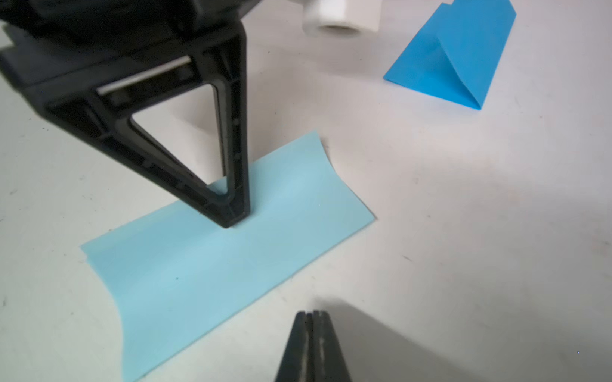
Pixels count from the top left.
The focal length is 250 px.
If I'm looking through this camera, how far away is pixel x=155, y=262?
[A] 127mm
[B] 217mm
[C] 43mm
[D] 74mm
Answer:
A
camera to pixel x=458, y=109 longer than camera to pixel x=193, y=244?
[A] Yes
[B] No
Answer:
A
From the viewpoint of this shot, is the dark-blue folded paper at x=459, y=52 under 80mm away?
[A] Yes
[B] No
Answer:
B
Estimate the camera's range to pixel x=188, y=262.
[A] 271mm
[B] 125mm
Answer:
B
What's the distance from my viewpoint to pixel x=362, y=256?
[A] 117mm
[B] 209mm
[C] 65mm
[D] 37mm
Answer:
A
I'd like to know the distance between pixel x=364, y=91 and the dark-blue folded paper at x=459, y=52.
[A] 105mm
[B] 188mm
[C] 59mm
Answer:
C
